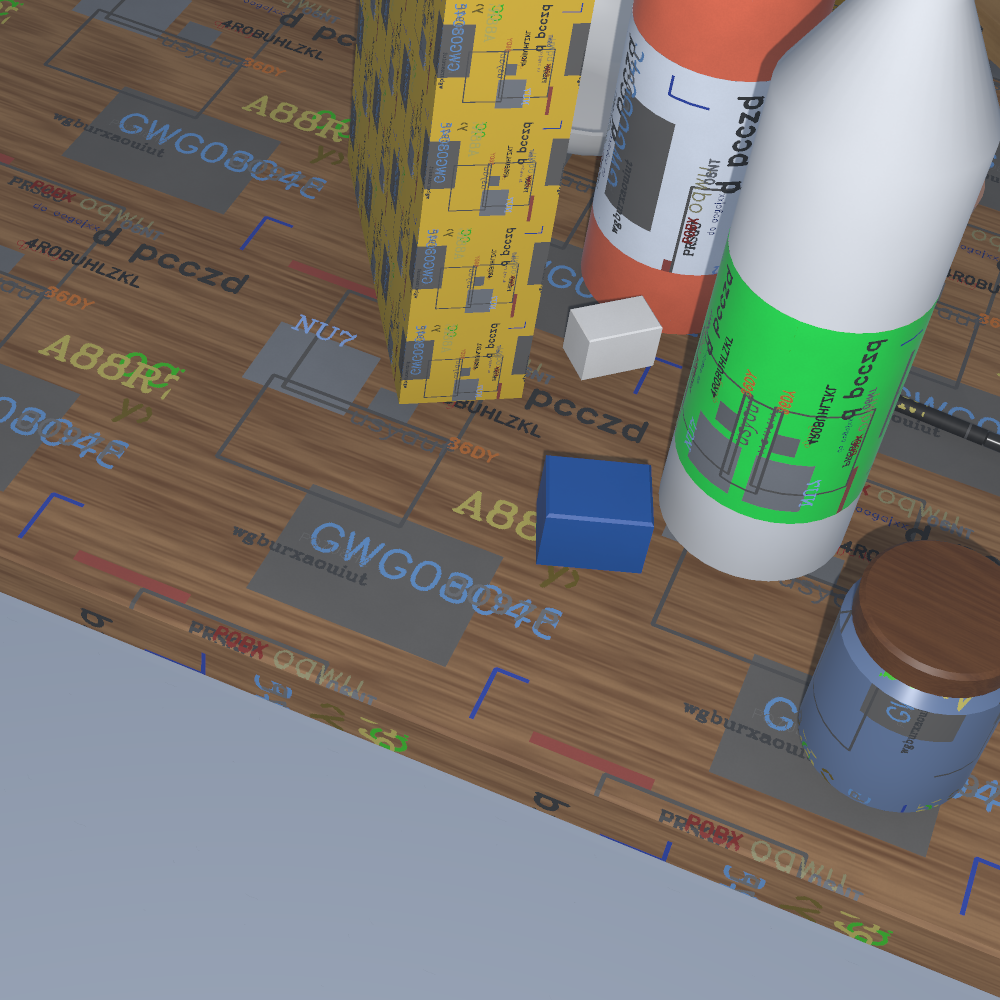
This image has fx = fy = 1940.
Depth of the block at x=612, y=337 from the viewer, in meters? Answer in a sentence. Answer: The block at x=612, y=337 lies at roughly 0.924 m from the camera.
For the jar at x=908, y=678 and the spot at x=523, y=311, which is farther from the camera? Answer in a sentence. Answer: From the camera's viewpoint, the farther of the jar at x=908, y=678 and the spot at x=523, y=311 is the spot at x=523, y=311.
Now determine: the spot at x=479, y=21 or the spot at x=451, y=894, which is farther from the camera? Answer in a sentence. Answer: Out of the spot at x=479, y=21 and the spot at x=451, y=894, the one further from the camera is the spot at x=451, y=894.
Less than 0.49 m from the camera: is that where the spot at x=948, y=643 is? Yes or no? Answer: No.
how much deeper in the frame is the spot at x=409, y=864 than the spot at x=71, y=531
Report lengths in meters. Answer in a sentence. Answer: The distance from the camera to the spot at x=409, y=864 exceeds that to the spot at x=71, y=531 by 0.811 m.
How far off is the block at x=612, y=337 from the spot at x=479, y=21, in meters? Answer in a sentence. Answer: Taking depth into account, the spot at x=479, y=21 and the block at x=612, y=337 are 0.209 m apart.
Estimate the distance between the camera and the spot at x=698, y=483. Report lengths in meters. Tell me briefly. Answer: The spot at x=698, y=483 is at a depth of 0.848 m.
